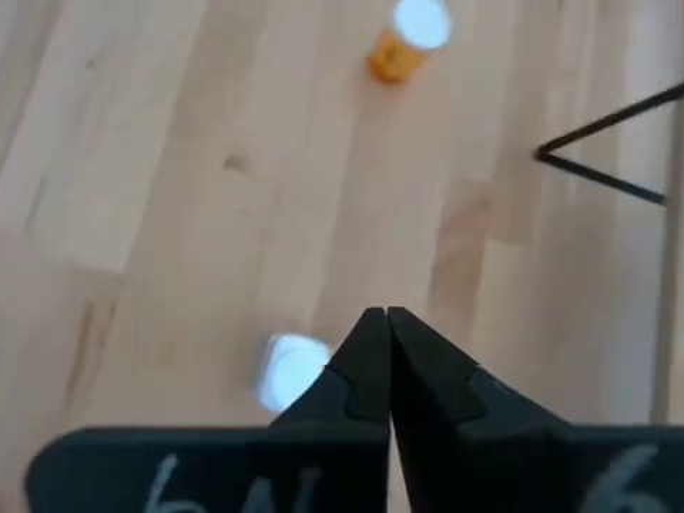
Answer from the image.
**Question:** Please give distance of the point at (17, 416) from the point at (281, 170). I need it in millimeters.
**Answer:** 248 mm

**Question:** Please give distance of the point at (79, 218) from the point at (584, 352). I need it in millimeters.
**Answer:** 445 mm

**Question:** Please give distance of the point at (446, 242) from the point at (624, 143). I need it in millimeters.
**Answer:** 246 mm

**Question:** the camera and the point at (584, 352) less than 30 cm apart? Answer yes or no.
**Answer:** no

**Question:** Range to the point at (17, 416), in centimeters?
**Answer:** 29.6 cm

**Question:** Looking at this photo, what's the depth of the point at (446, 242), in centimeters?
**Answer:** 40.6 cm

